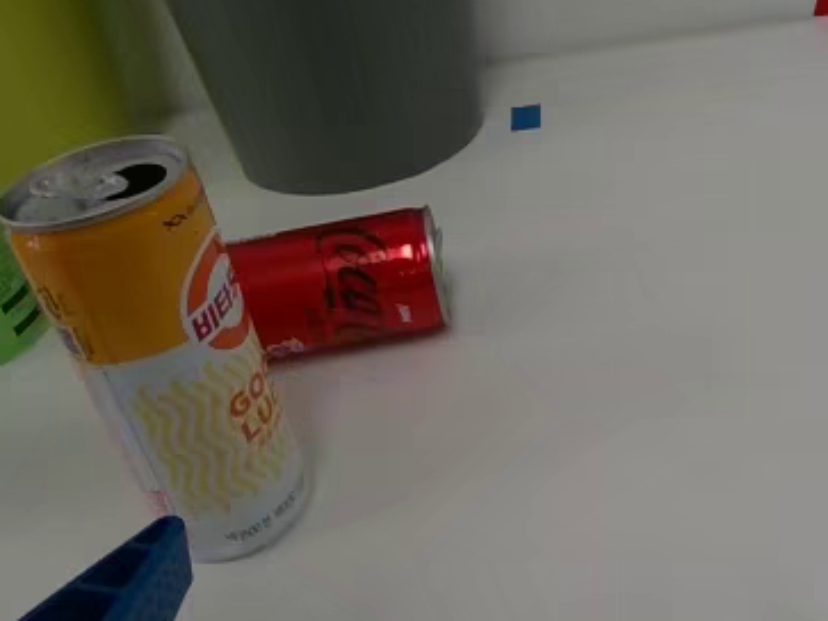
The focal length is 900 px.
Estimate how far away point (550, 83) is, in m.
0.618
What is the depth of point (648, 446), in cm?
31.6
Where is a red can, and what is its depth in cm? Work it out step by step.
Location: (391, 275)
Edges: (330, 224), (351, 344)
Apparent size = sqrt((351 - 330)**2 + (344 - 224)**2) = 122 px
Real size ~ 5.0 cm
Depth = focal length * real size / apparent size = 900 * 5.0 / 122 = 36.9 cm
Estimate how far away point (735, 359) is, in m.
0.349
